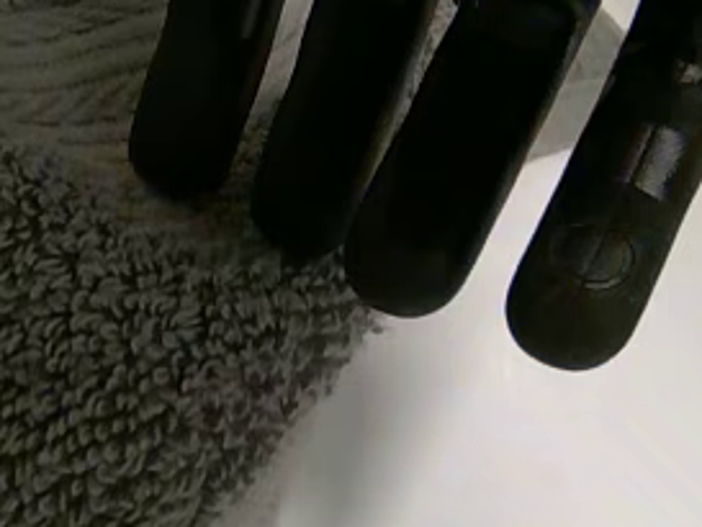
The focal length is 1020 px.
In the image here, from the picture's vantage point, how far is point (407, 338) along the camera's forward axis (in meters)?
0.190

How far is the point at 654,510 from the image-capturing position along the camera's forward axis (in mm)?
225

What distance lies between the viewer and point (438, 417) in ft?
0.597

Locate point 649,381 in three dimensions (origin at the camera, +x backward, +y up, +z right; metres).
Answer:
(-0.263, -0.030, 0.076)

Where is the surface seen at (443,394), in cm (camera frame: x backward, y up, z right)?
(-18.7, -2.4, 1.7)

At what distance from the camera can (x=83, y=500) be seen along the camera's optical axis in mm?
115

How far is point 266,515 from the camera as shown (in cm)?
13.7

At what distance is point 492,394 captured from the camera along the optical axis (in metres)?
0.200

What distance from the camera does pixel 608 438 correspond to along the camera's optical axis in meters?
0.227

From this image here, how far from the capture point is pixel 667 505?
0.231m

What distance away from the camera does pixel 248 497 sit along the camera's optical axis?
0.134m
